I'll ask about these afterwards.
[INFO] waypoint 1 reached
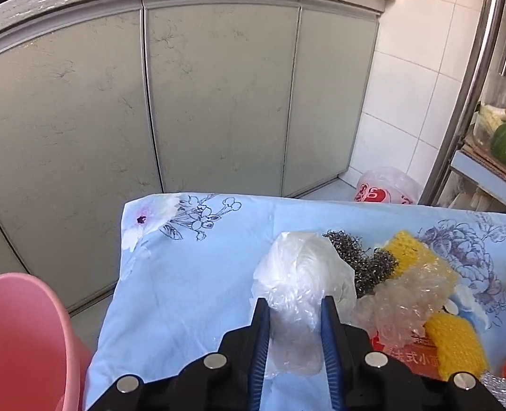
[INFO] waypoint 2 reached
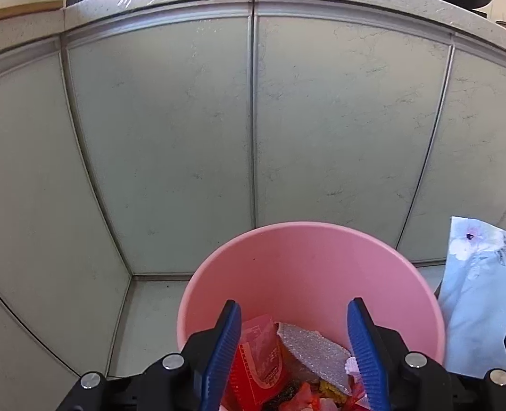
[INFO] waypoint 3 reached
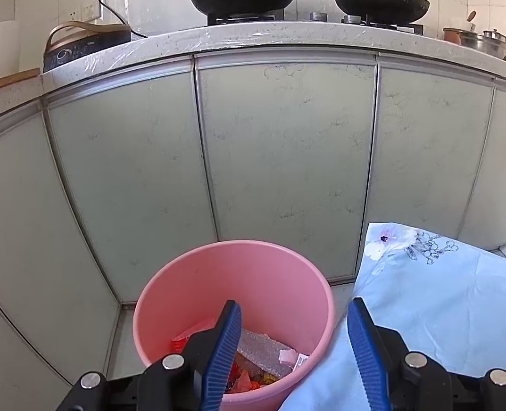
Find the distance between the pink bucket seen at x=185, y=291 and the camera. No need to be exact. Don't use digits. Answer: Thirty-eight centimetres
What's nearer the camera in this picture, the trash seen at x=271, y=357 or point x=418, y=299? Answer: Point x=418, y=299
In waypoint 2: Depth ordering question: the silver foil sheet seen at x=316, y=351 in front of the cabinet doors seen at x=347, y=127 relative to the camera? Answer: Yep
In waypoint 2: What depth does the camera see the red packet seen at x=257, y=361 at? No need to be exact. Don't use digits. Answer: Twenty-seven centimetres
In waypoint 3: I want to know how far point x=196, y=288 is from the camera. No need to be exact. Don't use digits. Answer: Thirty-nine centimetres
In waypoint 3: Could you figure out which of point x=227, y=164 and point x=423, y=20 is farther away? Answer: Point x=423, y=20
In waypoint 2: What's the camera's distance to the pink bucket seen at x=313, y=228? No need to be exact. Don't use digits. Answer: Thirty centimetres
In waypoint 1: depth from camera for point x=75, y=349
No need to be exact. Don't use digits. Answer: Seventeen centimetres
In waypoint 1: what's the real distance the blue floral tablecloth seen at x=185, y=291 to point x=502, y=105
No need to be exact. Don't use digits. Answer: Fifty-six centimetres
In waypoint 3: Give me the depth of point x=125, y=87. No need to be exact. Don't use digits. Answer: Fifty-five centimetres
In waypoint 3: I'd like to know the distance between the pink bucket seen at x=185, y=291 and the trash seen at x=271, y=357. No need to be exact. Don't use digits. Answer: Fifteen centimetres
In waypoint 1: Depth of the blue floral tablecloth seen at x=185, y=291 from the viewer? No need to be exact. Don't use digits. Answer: Twenty-three centimetres
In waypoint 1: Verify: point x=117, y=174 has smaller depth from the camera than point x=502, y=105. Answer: Nope
